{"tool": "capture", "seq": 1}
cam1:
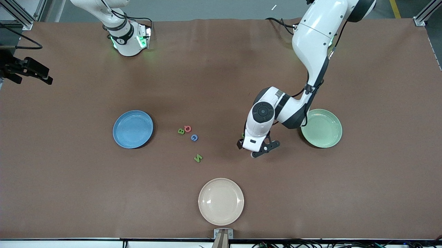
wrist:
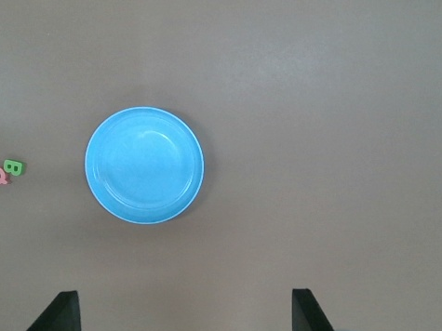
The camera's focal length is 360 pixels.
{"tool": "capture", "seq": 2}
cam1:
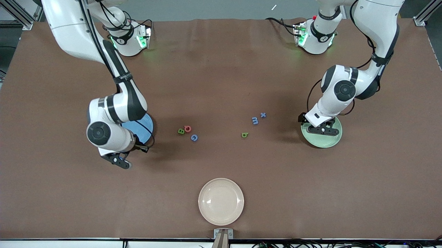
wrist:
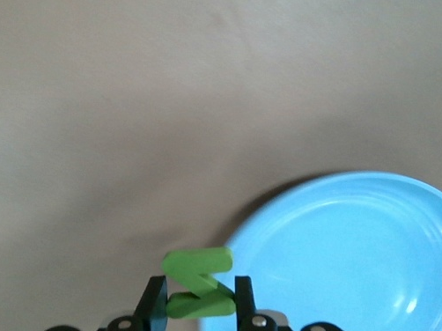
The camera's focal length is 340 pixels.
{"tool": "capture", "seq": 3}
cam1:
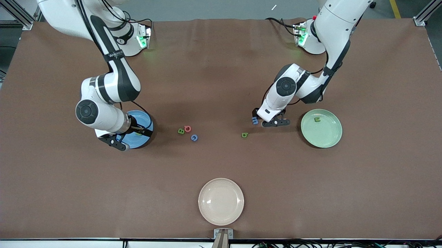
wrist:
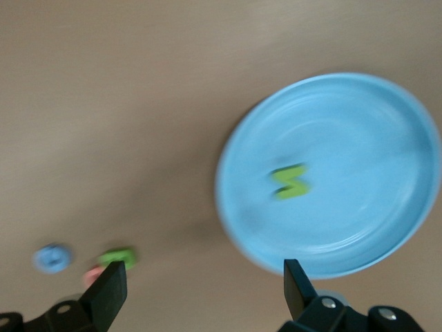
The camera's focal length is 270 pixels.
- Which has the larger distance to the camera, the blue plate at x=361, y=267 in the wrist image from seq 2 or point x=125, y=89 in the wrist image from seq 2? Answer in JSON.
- {"estimate": "blue plate at x=361, y=267 in the wrist image from seq 2"}
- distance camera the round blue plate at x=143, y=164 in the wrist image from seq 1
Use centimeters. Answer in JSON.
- {"estimate_cm": 61.6}
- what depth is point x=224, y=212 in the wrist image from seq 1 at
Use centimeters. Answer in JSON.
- {"estimate_cm": 63.6}
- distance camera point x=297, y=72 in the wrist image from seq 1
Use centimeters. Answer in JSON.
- {"estimate_cm": 60.2}
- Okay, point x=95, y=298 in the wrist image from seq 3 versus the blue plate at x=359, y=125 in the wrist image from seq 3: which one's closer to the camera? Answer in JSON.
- {"estimate": "point x=95, y=298 in the wrist image from seq 3"}
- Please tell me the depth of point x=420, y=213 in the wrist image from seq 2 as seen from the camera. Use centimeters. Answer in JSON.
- {"estimate_cm": 23.1}
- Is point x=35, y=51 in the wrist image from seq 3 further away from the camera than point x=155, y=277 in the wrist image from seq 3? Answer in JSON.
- {"estimate": false}
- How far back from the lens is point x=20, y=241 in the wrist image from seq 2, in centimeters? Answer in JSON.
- {"estimate_cm": 22.2}
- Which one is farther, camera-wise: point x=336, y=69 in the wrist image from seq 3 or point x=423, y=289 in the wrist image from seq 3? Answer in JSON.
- {"estimate": "point x=423, y=289 in the wrist image from seq 3"}
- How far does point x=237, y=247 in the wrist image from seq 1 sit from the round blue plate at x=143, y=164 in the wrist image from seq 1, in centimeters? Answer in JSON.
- {"estimate_cm": 22.2}
